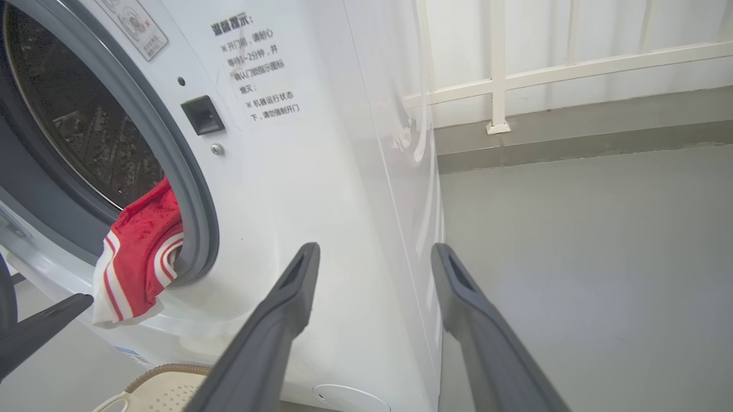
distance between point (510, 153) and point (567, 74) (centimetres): 24.5
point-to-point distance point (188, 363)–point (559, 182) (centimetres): 84.1
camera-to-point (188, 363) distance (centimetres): 40.0
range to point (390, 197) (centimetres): 19.2
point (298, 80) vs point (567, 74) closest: point (298, 80)
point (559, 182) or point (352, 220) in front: point (352, 220)
